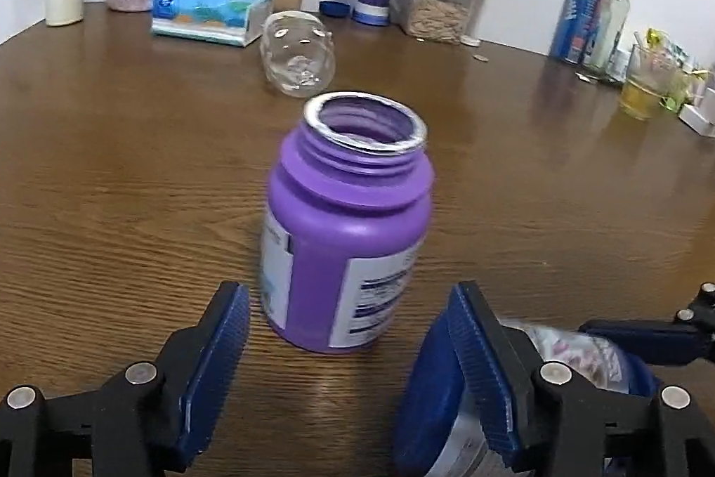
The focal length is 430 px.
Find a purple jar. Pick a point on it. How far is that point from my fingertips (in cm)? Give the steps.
Where the fingertips would meet: pixel (346, 291), depth: about 13.1 cm
Purple jar: pixel (348, 214), depth: about 14.1 cm
Ahead = object depth - fingertip depth = 14.1 - 13.1 = 1.0 cm
Right of the fingertips: about 0.1 cm
Down from the fingertips: about -2.3 cm
Total distance = sqrt(ahead^2 + right^2 + down^2) = sqrt(1.0^2 + 0.1^2 + (-2.3)^2) = 2.5 cm
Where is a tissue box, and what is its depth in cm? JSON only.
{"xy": [187, 11], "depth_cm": 46.8}
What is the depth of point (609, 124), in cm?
50.8
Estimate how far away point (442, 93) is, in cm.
46.8
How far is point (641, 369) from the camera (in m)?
0.114
